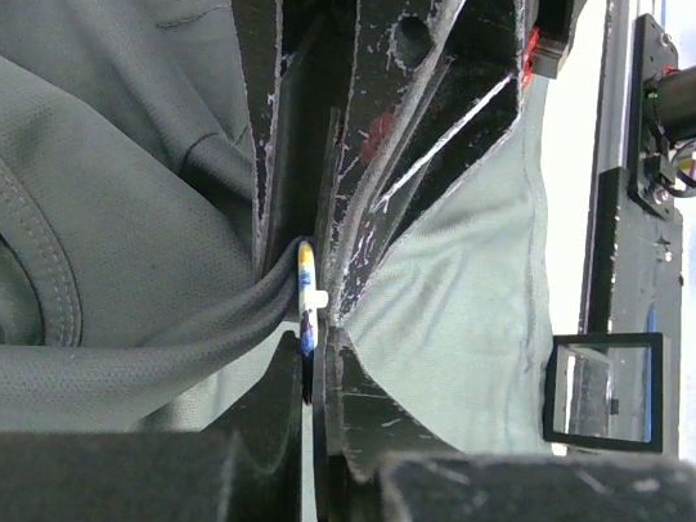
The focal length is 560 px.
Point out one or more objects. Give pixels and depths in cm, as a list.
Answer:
- brooch (306, 298): 13.3 cm

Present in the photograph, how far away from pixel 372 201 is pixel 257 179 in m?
0.030

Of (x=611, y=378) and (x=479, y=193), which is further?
(x=611, y=378)

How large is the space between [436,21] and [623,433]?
411 millimetres

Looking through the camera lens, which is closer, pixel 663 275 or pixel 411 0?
pixel 411 0

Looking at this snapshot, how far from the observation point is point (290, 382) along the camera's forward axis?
0.103 meters

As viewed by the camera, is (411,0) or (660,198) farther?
(660,198)

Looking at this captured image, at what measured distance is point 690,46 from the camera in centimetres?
62.1

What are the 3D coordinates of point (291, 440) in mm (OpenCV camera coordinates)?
(-8, 25, 76)

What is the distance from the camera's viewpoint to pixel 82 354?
0.451 feet

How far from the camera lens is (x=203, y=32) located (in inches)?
9.32

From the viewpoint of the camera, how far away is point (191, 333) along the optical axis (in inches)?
5.81

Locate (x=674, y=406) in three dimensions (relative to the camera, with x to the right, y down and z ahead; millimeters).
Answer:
(276, 124, 480)

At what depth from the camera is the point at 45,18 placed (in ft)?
0.627

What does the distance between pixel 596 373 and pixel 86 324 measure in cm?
35.2

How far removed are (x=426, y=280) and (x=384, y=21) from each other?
0.716 ft

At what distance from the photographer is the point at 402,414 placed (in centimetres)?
8.8

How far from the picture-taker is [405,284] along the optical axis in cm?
29.8
